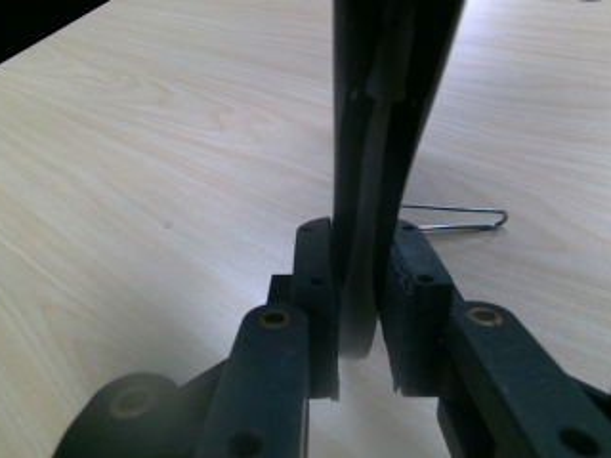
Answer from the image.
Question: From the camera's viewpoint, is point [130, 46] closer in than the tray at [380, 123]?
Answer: no

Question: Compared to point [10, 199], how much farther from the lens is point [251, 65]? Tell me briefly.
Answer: Just about 5.2 cm.

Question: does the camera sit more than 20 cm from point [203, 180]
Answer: yes

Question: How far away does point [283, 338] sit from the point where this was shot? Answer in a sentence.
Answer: That's 6.8 cm.

